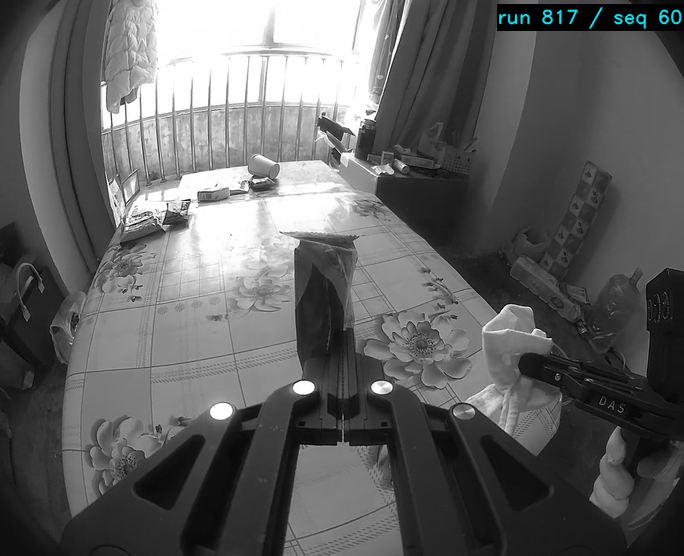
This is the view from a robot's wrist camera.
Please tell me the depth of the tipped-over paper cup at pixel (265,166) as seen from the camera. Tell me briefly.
Around 71.9 centimetres.
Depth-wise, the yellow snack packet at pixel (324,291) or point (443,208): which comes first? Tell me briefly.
the yellow snack packet at pixel (324,291)
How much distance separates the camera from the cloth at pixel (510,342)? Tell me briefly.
Estimated at 15.9 centimetres.
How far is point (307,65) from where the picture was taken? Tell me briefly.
Maybe 156.0 centimetres.
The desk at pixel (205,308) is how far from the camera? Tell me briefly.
I'd estimate 28.4 centimetres.
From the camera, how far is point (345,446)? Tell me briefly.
19.0 centimetres from the camera.
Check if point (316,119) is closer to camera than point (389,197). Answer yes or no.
No.
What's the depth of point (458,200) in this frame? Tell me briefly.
Around 121.3 centimetres.
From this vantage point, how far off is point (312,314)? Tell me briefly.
It's 11.2 centimetres away.
